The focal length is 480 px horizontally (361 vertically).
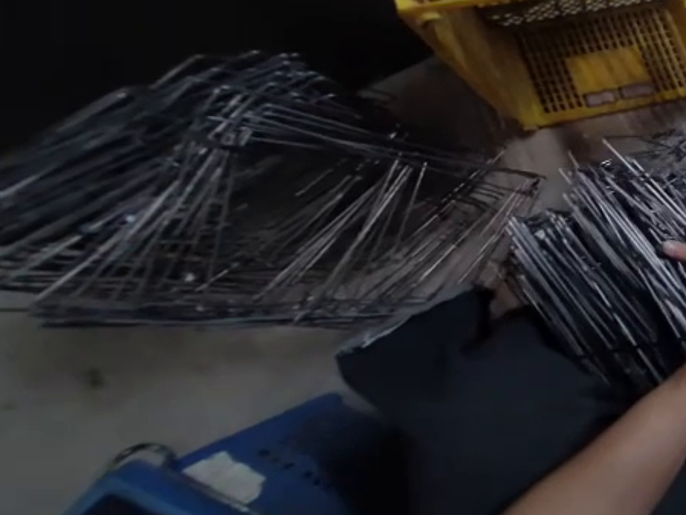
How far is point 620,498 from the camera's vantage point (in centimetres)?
25.3

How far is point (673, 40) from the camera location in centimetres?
63.9

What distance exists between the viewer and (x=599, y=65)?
0.70 meters

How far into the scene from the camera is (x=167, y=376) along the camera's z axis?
1.12 m

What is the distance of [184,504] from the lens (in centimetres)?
70.0

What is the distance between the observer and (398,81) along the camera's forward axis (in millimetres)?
843

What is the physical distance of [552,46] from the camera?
2.433ft

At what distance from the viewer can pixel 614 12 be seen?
2.255 feet

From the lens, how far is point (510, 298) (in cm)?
84.6

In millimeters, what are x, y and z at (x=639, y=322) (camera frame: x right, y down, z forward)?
(238, 96, 431)

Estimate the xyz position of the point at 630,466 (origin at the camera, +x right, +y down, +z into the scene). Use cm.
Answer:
(12.9, 15.4, 24.9)
